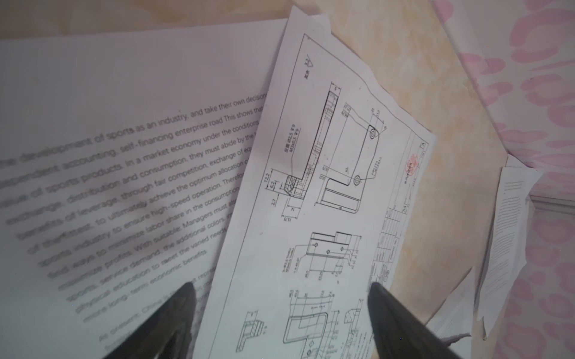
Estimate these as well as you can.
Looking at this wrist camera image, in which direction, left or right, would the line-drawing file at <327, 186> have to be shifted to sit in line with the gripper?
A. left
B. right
A
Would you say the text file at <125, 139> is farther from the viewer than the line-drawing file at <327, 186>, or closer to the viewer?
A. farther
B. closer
B
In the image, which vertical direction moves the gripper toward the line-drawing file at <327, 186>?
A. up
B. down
A
